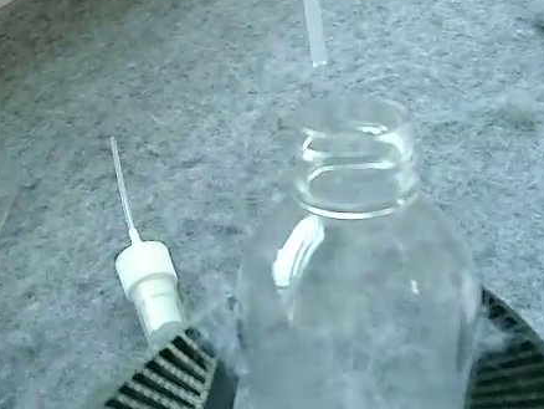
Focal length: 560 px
Figure out the depth difference between the surface at (31, 200) and the closer surface at (485, 325)
Report lengths in cm. Answer in a sentence.
Answer: The surface at (31, 200) is 18.5 cm farther back.
Which is farther away in this picture, the surface at (518, 80) or the surface at (121, 0)? Tell me briefly.
Answer: Probably the surface at (121, 0).
Could you work out the distance between the surface at (499, 398) and the surface at (112, 209) in cm? Answer in a sentence.
Answer: The distance is about 22.2 cm.
Work out how far the surface at (112, 209) is from the camera's viewpoint. Report lengths in cm. Answer in a sentence.
Answer: The surface at (112, 209) sits about 27.9 cm away.
What depth does the camera see the surface at (204, 230) at in cm? Tell me briefly.
Answer: Roughly 26.0 cm from the viewpoint.
